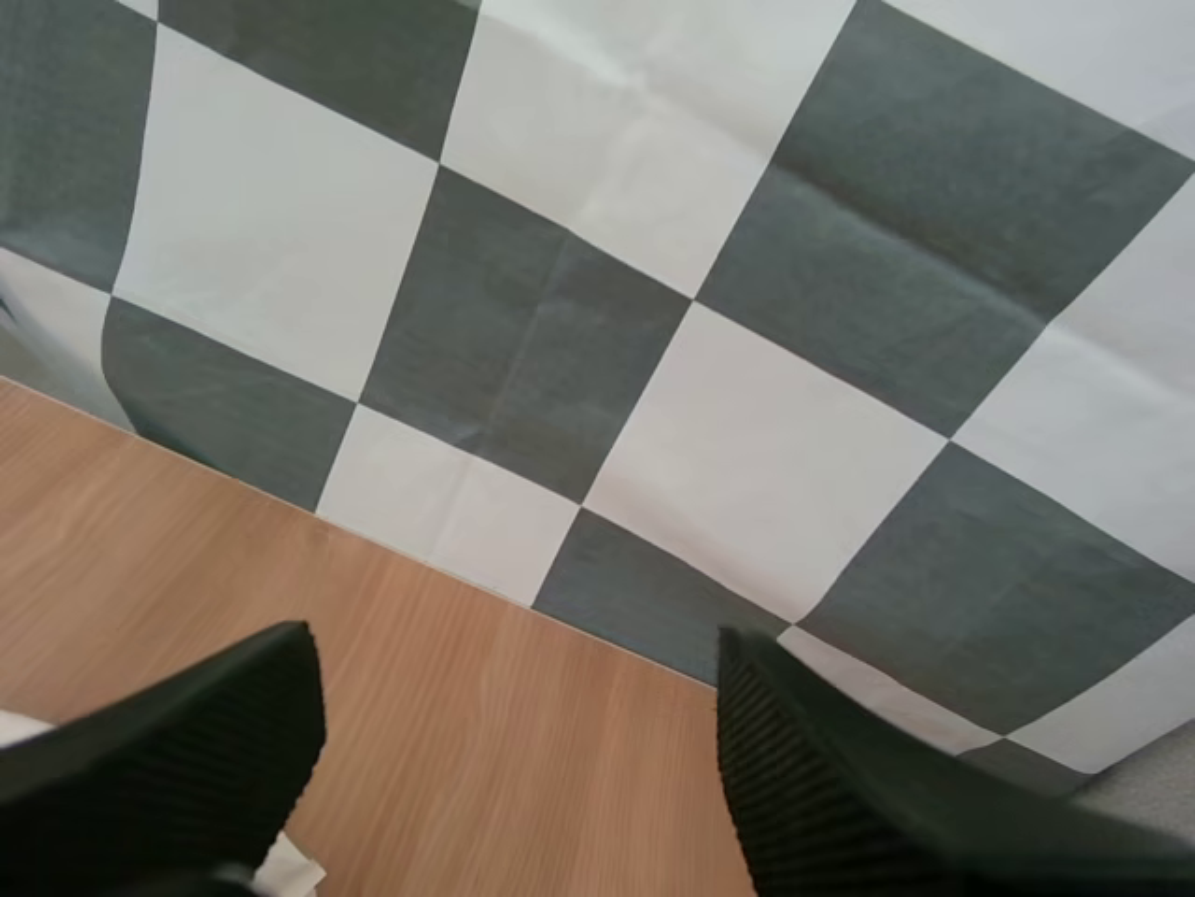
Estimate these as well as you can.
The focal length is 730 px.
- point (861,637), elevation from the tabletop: 3.9 in.
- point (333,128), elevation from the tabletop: 8.8 in.
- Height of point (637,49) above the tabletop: 12.8 in.
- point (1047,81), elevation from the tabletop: 15.4 in.
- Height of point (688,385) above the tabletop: 7.4 in.
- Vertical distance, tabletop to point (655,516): 4.0 in.
